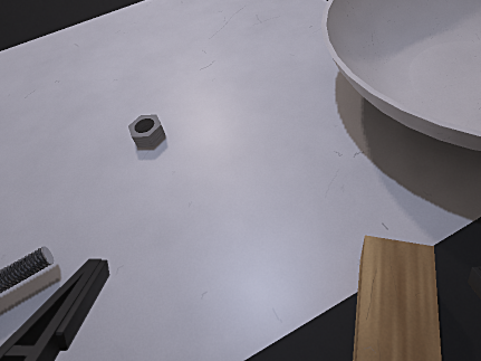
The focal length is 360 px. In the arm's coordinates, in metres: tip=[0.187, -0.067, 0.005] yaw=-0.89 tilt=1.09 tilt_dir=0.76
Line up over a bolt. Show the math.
Bolt: pixel (5, 281)
Where the gripper would land if lowered straight down: (298, 329)
Offset right in the image ≈ -0.131 m
Offset up in the image ≈ 0.019 m
Image right, in the arm's axes = (cos(yaw), sin(yaw)) = (cos(-0.89), sin(-0.89)) = (0.629, -0.777)
Image up, in the arm's axes = (-sin(yaw), cos(yaw)) = (0.777, 0.629)
Move = offset right × image right + offset up × image up = -0.131 × (0.629, -0.777) + 0.019 × (0.777, 0.629) = (-0.068, 0.114) m
Target = tip + move = (0.187, -0.067) + (-0.068, 0.114) = (0.119, 0.047) m
Length of the move = √((-0.068)² + 0.114²) = 0.133 m
Lined up to begin with (within 0.02 m)? 0.133 ≥ 0.02, so no
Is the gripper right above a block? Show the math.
Block: pixel (396, 303)
Where the gripper would land if lowered straight down: (298, 329)
Offset right in the image ≈ 0.035 m
Offset up in the image ≈ 0.002 m
Image right, in the arm's axes = (cos(yaw), sin(yaw)) = (cos(-0.89), sin(-0.89)) = (0.629, -0.777)
Image up, in the arm's axes = (-sin(yaw), cos(yaw)) = (0.777, 0.629)
Move = offset right × image right + offset up × image up = 0.035 × (0.629, -0.777) + 0.002 × (0.777, 0.629) = (0.024, -0.026) m
Target = tip + move = (0.187, -0.067) + (0.024, -0.026) = (0.211, -0.093) m
Length of the move = √(0.024² + (-0.026)²) = 0.035 m
Lined up (within 0.02 m)? 0.035 ≥ 0.02, so no
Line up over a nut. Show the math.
Nut: pixel (144, 125)
Where the gripper would land if lowered straight down: (298, 329)
Offset right in the image ≈ -0.093 m
Offset up in the image ≈ 0.123 m
Image right, in the arm's axes = (cos(yaw), sin(yaw)) = (cos(-0.89), sin(-0.89)) = (0.629, -0.777)
Image up, in the arm's axes = (-sin(yaw), cos(yaw)) = (0.777, 0.629)
Move = offset right × image right + offset up × image up = -0.093 × (0.629, -0.777) + 0.123 × (0.777, 0.629) = (0.037, 0.150) m
Target = tip + move = (0.187, -0.067) + (0.037, 0.150) = (0.224, 0.083) m
Length of the move = √(0.037² + 0.150²) = 0.154 m
Lined up to begin with (within 0.02 m)? 0.154 ≥ 0.02, so no
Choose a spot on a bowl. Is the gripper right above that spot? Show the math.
Bowl: pixel (446, 43)
Where the gripper would land if lowered straight down: (298, 329)
Offset right in the image ≈ 0.113 m
Offset up in the image ≈ 0.180 m
Image right, in the arm's axes = (cos(yaw), sin(yaw)) = (cos(-0.89), sin(-0.89)) = (0.629, -0.777)
Image up, in the arm's axes = (-sin(yaw), cos(yaw)) = (0.777, 0.629)
Move = offset right × image right + offset up × image up = 0.113 × (0.629, -0.777) + 0.180 × (0.777, 0.629) = (0.211, 0.025) m
Target = tip + move = (0.187, -0.067) + (0.211, 0.025) = (0.398, -0.042) m
Length of the move = √(0.211² + 0.025²) = 0.212 m
Lined up (within 0.02 m)? 0.212 ≥ 0.02, so no
